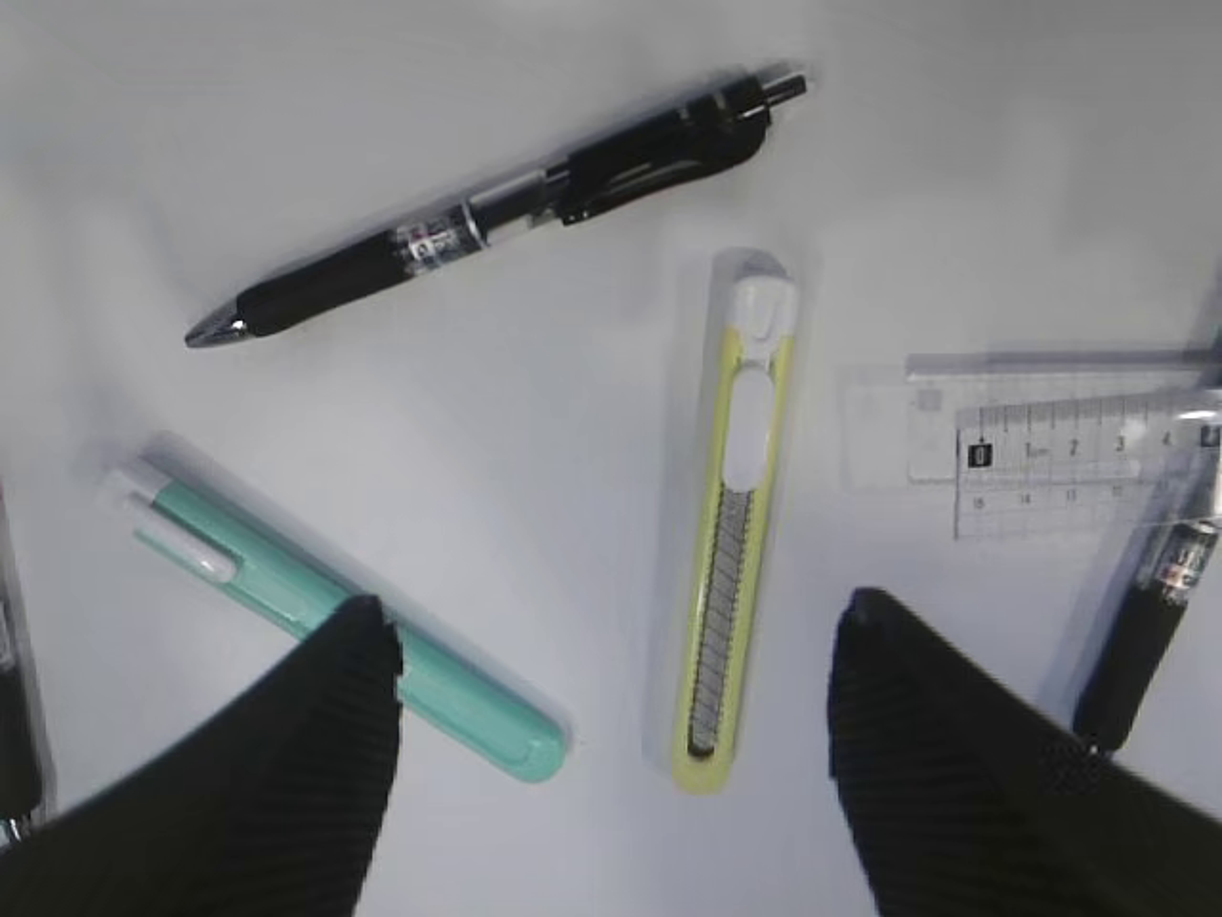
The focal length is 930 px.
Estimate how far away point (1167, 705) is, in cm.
22.8
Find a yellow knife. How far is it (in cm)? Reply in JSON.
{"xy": [734, 522], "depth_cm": 21.7}
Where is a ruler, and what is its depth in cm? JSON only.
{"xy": [1039, 444], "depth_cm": 19.7}
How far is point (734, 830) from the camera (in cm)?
24.4
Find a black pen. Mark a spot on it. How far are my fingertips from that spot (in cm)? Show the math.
Where the fingertips would meet: at (605, 619), depth ≈ 12.1 cm
Black pen: at (501, 203), depth ≈ 20.3 cm
Forward = object depth - fingertip depth = 20.3 - 12.1 = 8.2 cm
Right of the fingertips ≈ -2.3 cm
Down from the fingertips ≈ -7.3 cm
Distance = √(forward² + right² + down²) = √(8.2² + (-2.3)² + (-7.3)²) = 11.2 cm
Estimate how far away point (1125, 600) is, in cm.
21.8
